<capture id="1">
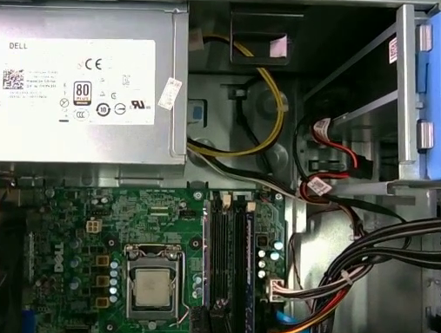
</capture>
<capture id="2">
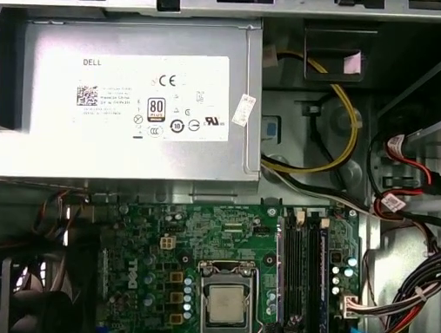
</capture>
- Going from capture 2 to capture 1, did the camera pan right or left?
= right
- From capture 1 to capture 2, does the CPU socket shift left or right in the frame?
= right
